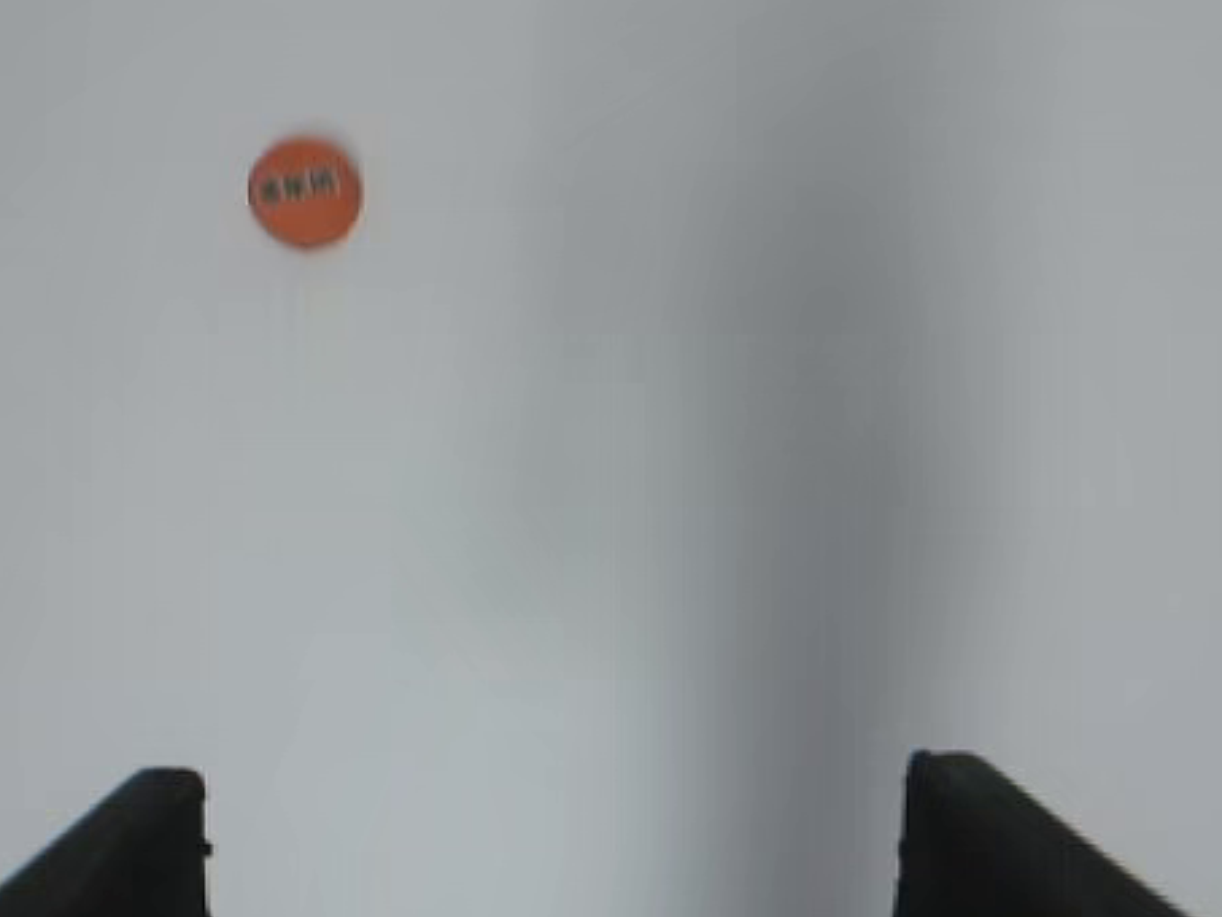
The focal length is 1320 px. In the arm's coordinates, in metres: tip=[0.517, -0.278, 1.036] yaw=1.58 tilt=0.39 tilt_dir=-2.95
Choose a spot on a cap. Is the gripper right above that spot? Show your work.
Cap: at (308, 192)
Spot straight below the gripper: (609, 632)
Gap right in the picture ≈ -0.086 m
Gap up in the picture ≈ 0.130 m
Picture right, in the arm's axes = (cos(yaw), sin(yaw)) = (cos(1.58), sin(1.58)) = (-0.009, 1.000)
Picture up, in the arm's axes = (-sin(yaw), cos(yaw)) = (-1.000, -0.009)
Move = gap right × picture right + gap up × picture up = -0.086 × (-0.009, 1.000) + 0.130 × (-1.000, -0.009) = (-0.129, -0.087) m
New position = tip + move = (0.517, -0.278) + (-0.129, -0.087) = (0.388, -0.365) m
Length of the move = √((-0.129)² + (-0.087)²) = 0.156 m
Lined up (within 0.02 m)? 0.156 ≥ 0.02, so no
